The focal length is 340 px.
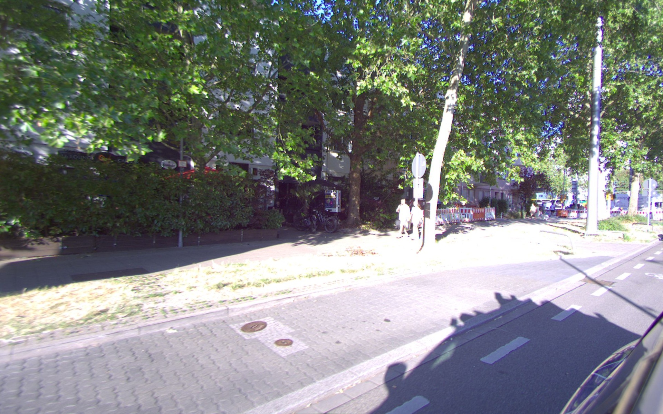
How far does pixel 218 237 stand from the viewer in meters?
11.3

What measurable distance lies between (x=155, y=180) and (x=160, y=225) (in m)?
1.42

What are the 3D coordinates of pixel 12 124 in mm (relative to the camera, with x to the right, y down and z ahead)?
(-4406, -1059, 4804)

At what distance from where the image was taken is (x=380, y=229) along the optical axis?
56.1 feet

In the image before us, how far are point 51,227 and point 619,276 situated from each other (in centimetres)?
1305

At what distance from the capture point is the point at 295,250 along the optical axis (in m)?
10.1

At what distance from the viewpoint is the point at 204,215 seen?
34.5 ft

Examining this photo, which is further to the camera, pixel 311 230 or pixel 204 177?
pixel 311 230

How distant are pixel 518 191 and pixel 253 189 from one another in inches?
1455

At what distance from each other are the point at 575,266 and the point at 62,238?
12.4 metres

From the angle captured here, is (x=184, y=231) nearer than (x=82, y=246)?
No

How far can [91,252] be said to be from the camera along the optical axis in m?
8.92

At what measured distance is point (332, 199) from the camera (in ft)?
54.4

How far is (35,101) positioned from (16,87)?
589 millimetres

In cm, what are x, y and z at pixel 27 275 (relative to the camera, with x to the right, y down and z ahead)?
(-557, 129, 637)

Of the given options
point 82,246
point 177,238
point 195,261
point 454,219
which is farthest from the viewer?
point 454,219

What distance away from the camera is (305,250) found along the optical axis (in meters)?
10.2

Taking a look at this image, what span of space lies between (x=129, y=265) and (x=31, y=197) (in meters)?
3.11

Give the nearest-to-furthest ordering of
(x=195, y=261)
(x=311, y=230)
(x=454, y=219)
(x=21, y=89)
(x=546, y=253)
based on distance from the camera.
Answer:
1. (x=21, y=89)
2. (x=195, y=261)
3. (x=546, y=253)
4. (x=311, y=230)
5. (x=454, y=219)

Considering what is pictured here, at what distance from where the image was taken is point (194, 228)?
10.6m

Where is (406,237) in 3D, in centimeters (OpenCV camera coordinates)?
(328, 136, 1406)

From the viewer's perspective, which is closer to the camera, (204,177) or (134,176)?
(134,176)

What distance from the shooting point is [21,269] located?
687cm
